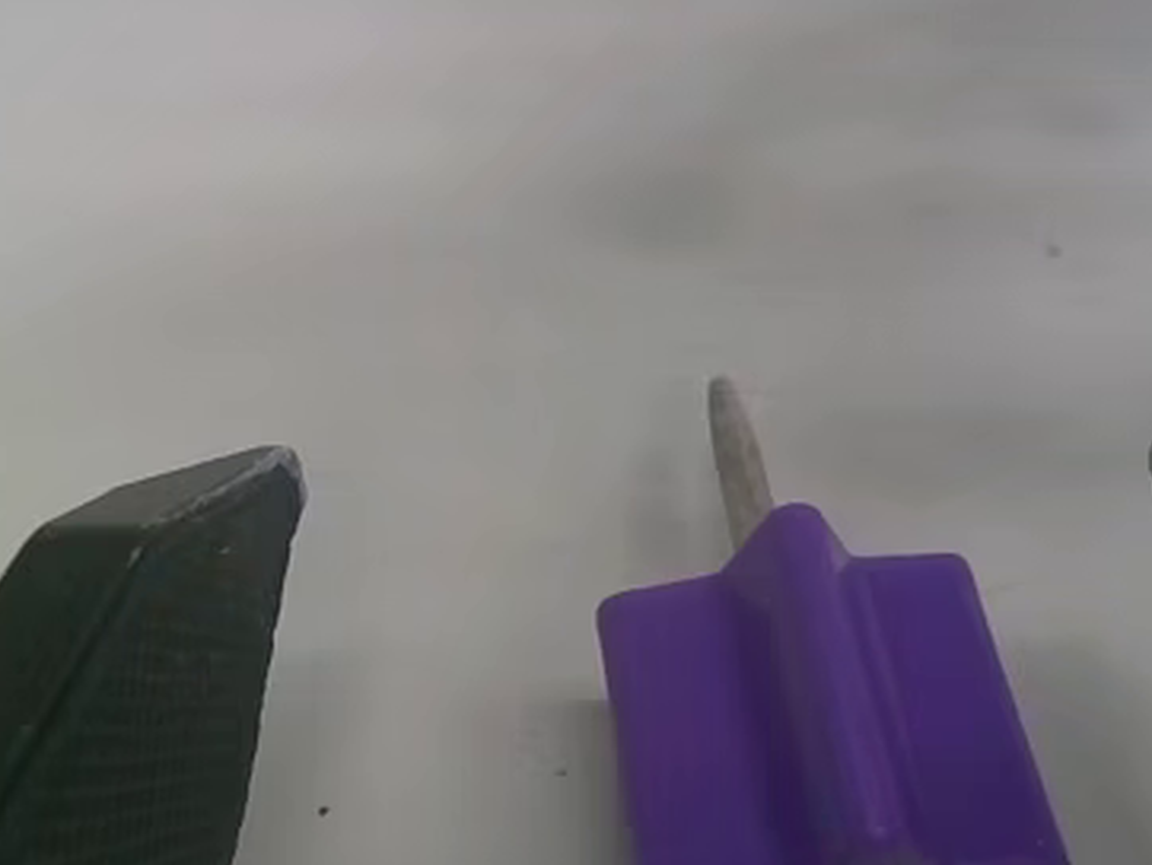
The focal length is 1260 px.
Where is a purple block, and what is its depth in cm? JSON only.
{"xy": [825, 758], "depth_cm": 9.1}
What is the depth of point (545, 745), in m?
0.12
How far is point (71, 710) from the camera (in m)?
0.06
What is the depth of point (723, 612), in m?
0.11
